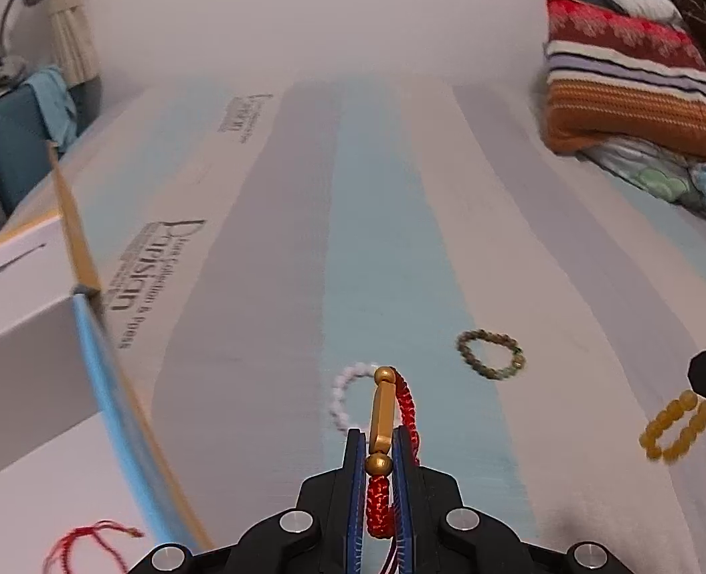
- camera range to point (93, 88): 100.7 cm.
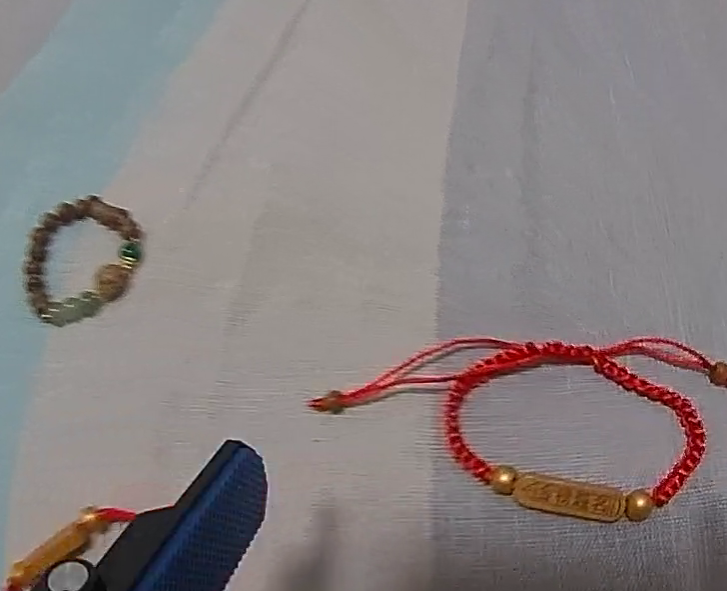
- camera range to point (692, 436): 14.9 cm.
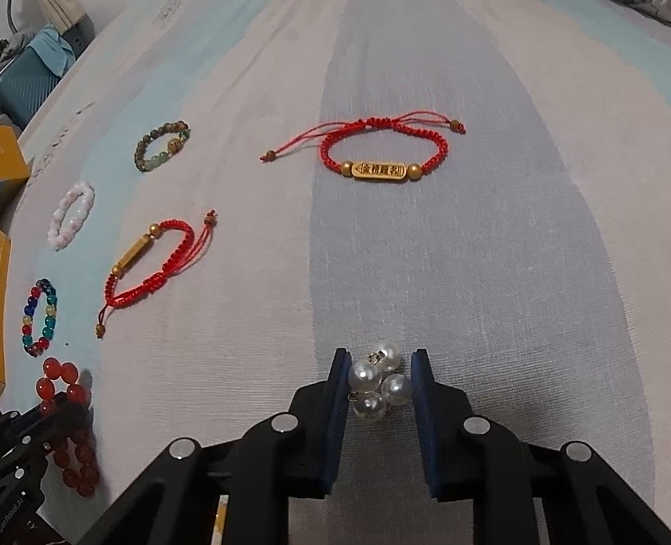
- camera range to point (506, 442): 6.0 cm.
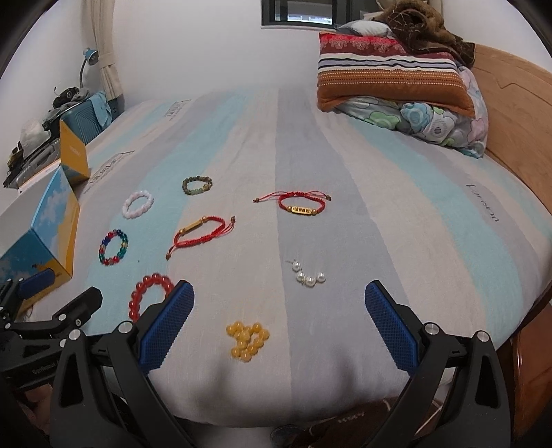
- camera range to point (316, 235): 28.4 cm.
